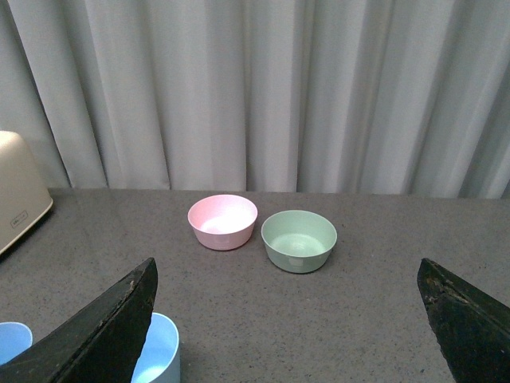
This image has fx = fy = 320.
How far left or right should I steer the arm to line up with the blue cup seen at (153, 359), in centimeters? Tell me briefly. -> Should be 12.3 centimeters left.
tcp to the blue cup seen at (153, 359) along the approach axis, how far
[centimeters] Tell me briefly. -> Around 13.8 centimeters to go.
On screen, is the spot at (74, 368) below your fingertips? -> Yes.
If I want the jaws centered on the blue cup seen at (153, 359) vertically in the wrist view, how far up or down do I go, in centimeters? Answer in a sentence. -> That's 26.7 centimeters down, gripper frame.
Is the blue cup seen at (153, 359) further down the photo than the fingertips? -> Yes.
